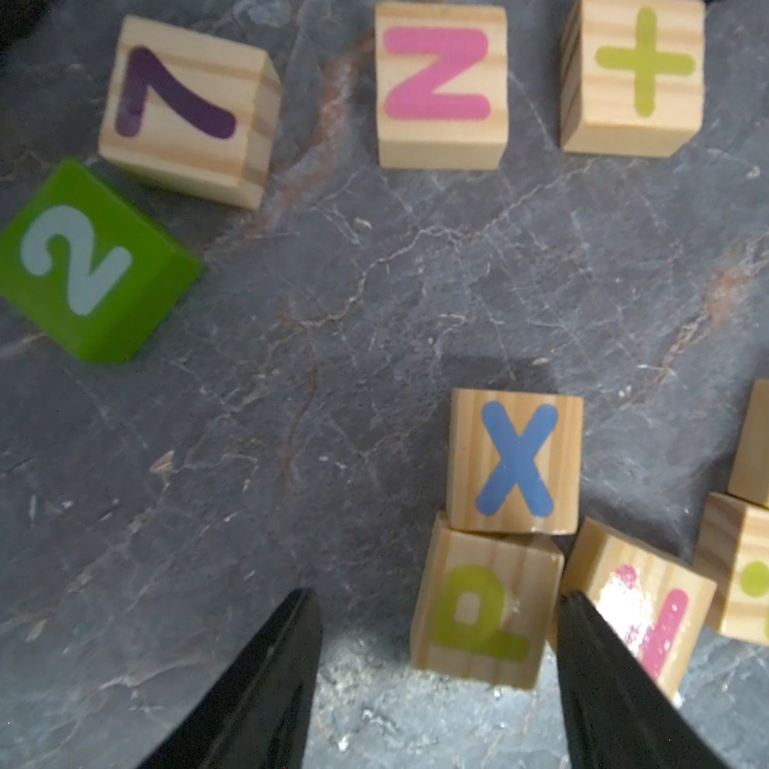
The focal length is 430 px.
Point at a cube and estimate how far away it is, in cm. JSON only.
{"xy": [516, 434], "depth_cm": 9.7}
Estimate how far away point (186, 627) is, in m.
0.104
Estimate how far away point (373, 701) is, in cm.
10.7
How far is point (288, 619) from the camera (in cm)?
8.3
